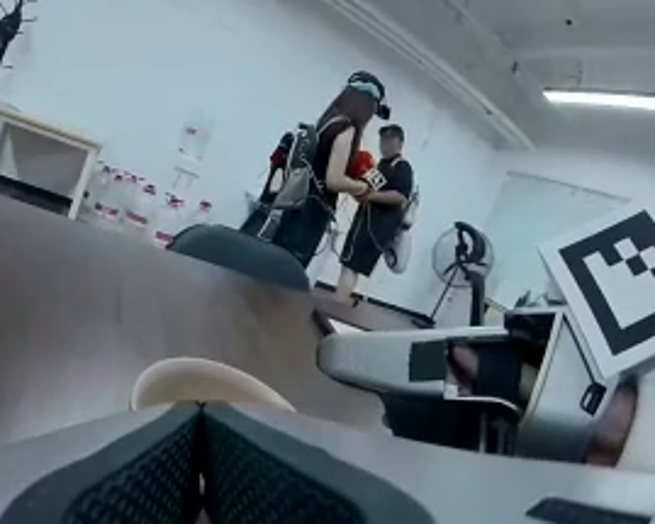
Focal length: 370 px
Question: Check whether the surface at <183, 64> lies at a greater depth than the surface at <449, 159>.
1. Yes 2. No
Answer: 2.

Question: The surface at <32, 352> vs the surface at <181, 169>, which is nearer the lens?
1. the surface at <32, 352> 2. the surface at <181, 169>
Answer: 1.

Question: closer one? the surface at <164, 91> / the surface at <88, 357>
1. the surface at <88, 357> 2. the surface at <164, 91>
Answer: 1.

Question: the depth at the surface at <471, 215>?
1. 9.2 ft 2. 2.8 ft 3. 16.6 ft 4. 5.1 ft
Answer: 3.

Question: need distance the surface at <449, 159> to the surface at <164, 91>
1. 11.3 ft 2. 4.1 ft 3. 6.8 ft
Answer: 1.

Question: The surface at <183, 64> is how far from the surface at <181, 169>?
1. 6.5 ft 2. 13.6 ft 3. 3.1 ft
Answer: 3.

